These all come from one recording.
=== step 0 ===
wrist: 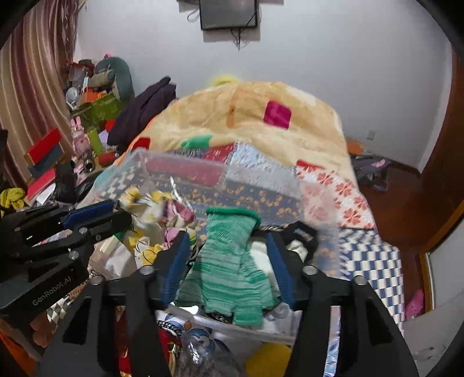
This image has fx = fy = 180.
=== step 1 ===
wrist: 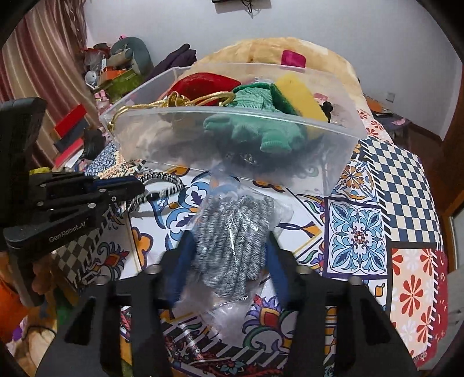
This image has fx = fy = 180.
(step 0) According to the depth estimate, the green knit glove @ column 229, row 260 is 13.1cm from the camera.
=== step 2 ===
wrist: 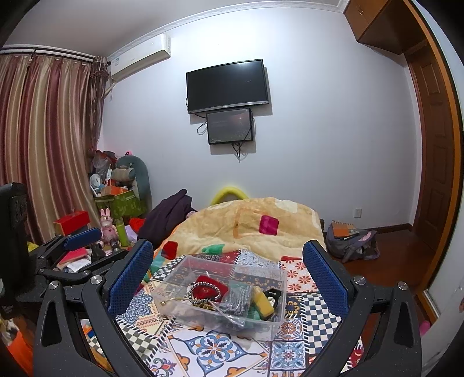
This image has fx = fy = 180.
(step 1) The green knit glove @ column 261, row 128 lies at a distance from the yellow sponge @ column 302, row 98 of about 6.5cm.
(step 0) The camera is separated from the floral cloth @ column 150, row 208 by 14.5cm.
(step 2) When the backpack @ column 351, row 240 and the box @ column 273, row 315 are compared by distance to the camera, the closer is the box.
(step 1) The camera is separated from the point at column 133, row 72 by 119.6cm.
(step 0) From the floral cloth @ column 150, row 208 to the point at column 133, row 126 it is 64.4cm.
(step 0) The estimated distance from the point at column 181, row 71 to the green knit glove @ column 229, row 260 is 151.0cm.
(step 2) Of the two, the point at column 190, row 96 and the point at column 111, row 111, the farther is the point at column 111, row 111.
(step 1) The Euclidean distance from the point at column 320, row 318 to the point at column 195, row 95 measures 19.3cm.
